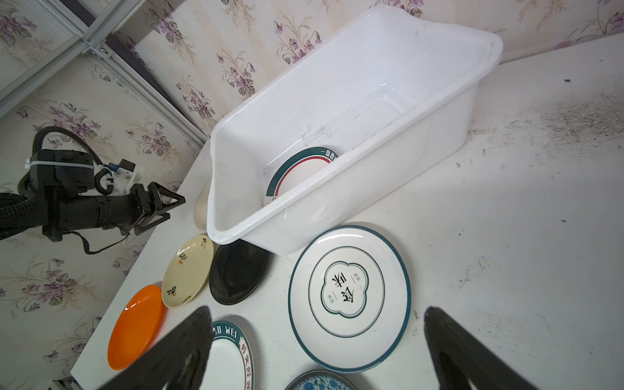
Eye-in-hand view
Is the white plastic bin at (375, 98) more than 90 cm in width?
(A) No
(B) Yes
(A)
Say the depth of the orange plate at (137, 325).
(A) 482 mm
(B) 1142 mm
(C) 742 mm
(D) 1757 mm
(A)
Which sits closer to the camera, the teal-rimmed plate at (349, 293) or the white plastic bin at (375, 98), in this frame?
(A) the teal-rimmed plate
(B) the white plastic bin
(A)
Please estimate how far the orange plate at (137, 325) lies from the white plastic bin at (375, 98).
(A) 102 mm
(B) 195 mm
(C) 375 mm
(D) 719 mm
(D)
